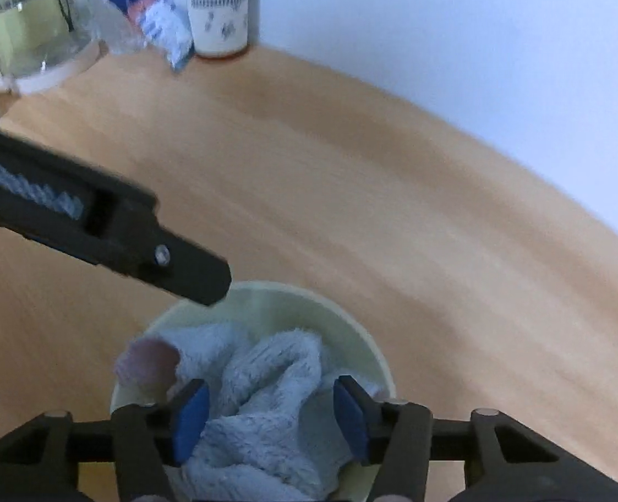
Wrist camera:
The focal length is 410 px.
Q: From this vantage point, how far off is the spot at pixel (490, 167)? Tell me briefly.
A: 36.3cm, roughly.
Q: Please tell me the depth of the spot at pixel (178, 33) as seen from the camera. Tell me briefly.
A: The depth is 43.5cm.
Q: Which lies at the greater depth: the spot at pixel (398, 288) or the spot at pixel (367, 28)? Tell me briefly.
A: Farther: the spot at pixel (367, 28)
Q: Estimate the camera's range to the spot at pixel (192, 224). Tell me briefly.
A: It's 30.7cm away.
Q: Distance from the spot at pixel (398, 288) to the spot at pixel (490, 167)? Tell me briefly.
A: 17.5cm or so.
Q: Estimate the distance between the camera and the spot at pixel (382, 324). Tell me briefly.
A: It's about 26.3cm away.
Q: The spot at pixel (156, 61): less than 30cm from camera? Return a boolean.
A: False
